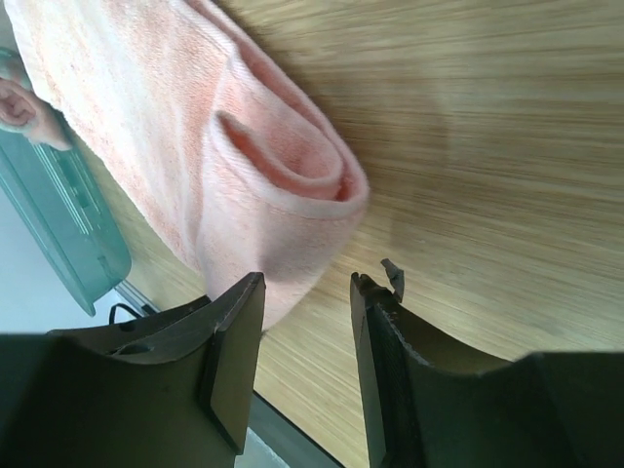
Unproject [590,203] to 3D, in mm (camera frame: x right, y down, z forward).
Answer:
(73, -8, 100)

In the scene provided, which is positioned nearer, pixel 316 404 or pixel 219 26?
pixel 219 26

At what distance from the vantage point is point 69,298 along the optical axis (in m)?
0.746

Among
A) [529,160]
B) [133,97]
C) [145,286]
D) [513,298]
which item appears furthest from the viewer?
[145,286]

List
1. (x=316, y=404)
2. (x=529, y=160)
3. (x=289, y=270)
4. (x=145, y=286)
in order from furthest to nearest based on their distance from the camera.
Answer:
(x=145, y=286), (x=316, y=404), (x=289, y=270), (x=529, y=160)

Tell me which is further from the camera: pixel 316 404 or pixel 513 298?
pixel 316 404

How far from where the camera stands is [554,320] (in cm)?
12.3

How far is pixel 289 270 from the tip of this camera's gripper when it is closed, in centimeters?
0.9

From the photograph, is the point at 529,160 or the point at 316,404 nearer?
the point at 529,160

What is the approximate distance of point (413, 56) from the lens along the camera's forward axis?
115 millimetres

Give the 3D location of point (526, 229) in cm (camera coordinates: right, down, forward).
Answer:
(6.5, -0.1, 11.6)

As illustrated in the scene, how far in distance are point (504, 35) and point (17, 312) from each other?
85.5 cm

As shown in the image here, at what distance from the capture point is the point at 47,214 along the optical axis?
1.367 feet

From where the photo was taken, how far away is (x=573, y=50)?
0.087m

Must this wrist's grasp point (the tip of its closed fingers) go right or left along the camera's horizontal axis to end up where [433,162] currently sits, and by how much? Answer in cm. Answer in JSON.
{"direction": "right", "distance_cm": 4.3}

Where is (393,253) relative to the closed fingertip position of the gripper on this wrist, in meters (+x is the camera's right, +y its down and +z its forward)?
(0.037, -0.010, 0.013)

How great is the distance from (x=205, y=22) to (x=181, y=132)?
55mm

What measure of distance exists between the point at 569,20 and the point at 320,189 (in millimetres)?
82

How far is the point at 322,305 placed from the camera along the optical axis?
22.7 centimetres

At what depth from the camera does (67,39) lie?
24.9 centimetres

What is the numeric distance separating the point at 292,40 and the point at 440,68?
6.2 cm

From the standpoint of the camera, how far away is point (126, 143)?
0.839 ft

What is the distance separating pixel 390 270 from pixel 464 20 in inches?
3.70

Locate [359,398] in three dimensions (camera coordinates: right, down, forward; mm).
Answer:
(30, 109, 251)

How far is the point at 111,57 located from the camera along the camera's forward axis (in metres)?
0.211

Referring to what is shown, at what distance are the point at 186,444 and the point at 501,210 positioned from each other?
10.6 cm

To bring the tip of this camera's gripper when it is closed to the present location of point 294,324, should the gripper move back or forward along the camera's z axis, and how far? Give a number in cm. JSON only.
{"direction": "forward", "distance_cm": 11.7}
